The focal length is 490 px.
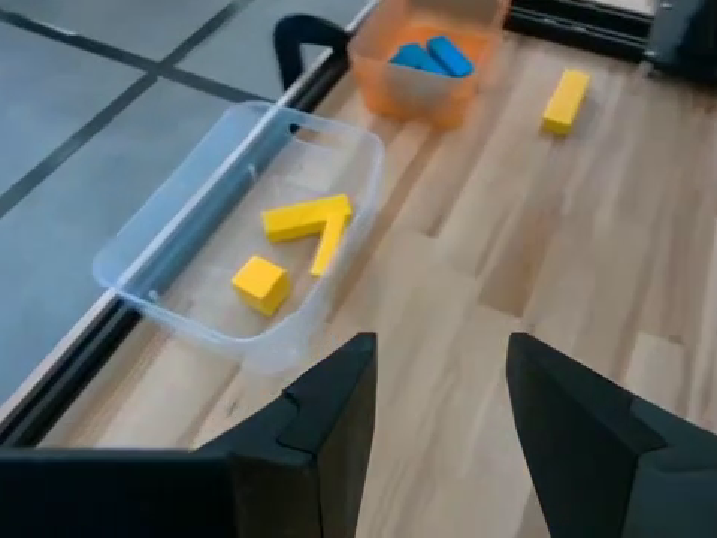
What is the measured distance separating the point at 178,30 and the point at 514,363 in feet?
8.418

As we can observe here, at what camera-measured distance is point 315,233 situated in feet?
1.410

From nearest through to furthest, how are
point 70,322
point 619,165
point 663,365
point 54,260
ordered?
point 663,365, point 619,165, point 70,322, point 54,260

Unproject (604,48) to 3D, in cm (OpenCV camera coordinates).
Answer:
(28.8, -25.8, 53.9)

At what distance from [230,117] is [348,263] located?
15.7 centimetres

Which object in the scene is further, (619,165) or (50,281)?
(50,281)

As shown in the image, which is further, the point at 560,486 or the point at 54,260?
the point at 54,260

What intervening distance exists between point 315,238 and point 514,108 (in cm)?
26.1

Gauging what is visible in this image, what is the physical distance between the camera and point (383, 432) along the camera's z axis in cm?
33.5

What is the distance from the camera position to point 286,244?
427 millimetres

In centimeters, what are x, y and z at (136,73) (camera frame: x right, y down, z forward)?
(-91.7, -81.3, 211.0)

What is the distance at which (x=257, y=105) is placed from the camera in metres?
0.419

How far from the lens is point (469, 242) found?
16.32 inches

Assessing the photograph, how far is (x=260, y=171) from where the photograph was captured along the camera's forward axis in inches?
18.51

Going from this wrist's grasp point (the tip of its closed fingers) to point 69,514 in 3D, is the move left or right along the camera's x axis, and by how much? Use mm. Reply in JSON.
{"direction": "left", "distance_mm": 42}

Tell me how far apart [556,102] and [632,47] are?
0.142 meters

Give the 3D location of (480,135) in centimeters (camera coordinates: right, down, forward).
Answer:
(12.5, -13.7, 48.5)

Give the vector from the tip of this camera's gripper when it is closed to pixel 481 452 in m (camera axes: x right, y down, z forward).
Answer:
(0.063, 0.105, 0.213)

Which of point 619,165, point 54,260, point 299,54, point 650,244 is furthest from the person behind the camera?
point 54,260

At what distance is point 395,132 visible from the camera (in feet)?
1.630

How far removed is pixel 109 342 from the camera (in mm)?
383

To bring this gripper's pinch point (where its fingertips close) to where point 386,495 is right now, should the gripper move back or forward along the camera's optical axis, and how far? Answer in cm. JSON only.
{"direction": "forward", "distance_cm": 20.4}

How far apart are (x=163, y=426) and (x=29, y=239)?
5.268 feet

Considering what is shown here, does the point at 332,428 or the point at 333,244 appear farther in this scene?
the point at 333,244

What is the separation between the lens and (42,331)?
57.55 inches

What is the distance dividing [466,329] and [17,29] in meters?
2.805

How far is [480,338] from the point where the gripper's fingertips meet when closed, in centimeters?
27.0
